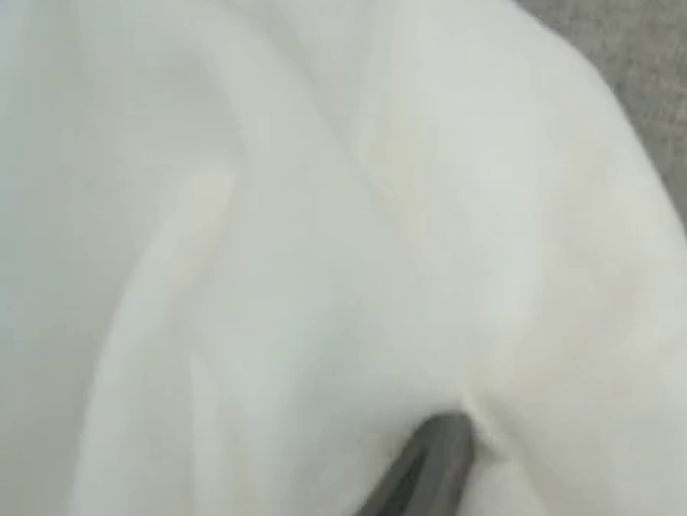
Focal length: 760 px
What's the distance from my viewpoint to the surface at (577, 449)? Roughly is fine. Write numbers in words. Nine centimetres
Let me know the depth of the surface at (658, 499). Roughly is fine. Write numbers in words. Eight centimetres
Please tell me the depth of the surface at (462, 506) as seen from the camera. Roughly is fine. Write numbers in words. Nine centimetres
Could you check if the surface at (605, 487) is closer to the camera than 6 centimetres? Return a boolean. False
Estimate how far the surface at (397, 414) lies from the surface at (658, 499) in the physical scene. Roughly is fine. Write numbers in words. Four centimetres
Quick sanity check: the surface at (397, 414) more than 20 centimetres out from the camera? Return a boolean. False
